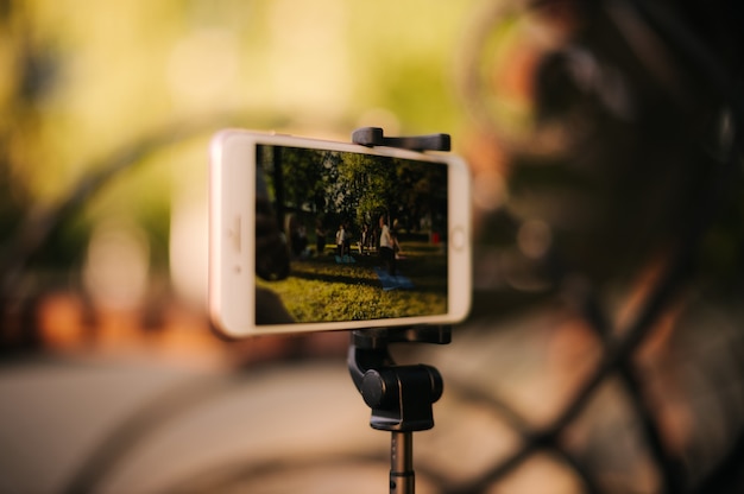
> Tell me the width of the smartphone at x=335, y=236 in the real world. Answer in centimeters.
Around 7.0 centimeters
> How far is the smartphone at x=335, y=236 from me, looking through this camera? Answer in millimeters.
Around 437 millimeters
